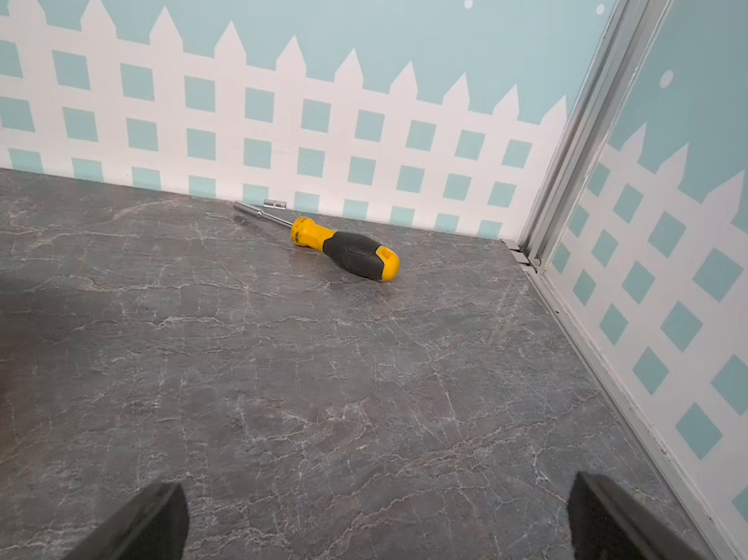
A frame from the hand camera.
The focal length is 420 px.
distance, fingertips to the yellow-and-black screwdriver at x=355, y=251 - 29.6 centimeters
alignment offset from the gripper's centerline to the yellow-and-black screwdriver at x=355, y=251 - 2.3 centimeters left, then 6.2 centimeters down
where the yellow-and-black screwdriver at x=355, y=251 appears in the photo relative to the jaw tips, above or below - above
